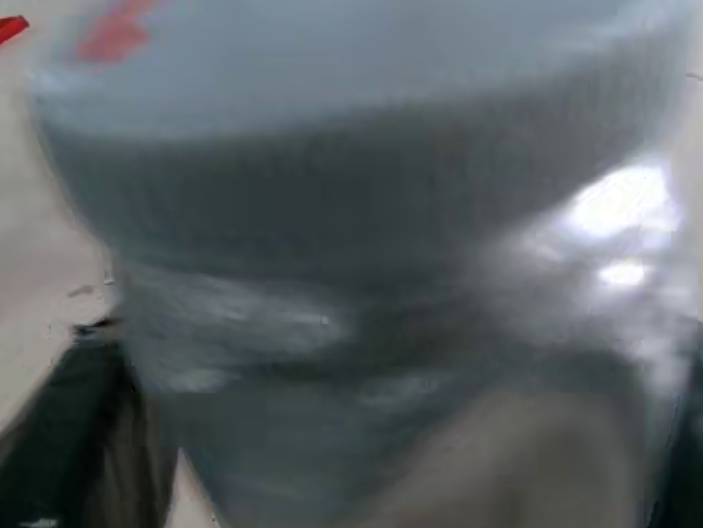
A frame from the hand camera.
[request] Camera-to-pixel column 58, row 431 range? Roughly is fine.
[reply] The camera's distance to pixel column 58, row 431 comes out to 62mm.
[request] Camera-to-pixel column 54, row 449 range? Roughly is fine.
[reply] The camera's distance to pixel column 54, row 449 comes out to 60mm.
[request] Camera-to-pixel column 88, row 409 range? Roughly is fine.
[reply] The camera's distance to pixel column 88, row 409 comes out to 64mm.
[request] Camera-to-pixel column 113, row 454 range? Roughly is fine.
[reply] The camera's distance to pixel column 113, row 454 comes out to 64mm.
[request] Camera-to-pixel column 68, row 382 range? Roughly is fine.
[reply] The camera's distance to pixel column 68, row 382 comes out to 67mm.
[request] Camera-to-pixel column 692, row 501 range? Roughly is fine.
[reply] The camera's distance to pixel column 692, row 501 comes out to 67mm.
[request] How far back from the lens is pixel column 643, row 518? Roughly is fine.
[reply] The camera is separated from pixel column 643, row 518 by 70mm.
[request] How long would a straight line from pixel column 113, row 454 to pixel column 54, row 449 be? Roughly is fine.
[reply] Pixel column 54, row 449 lies at a distance from pixel column 113, row 454 of about 6mm.
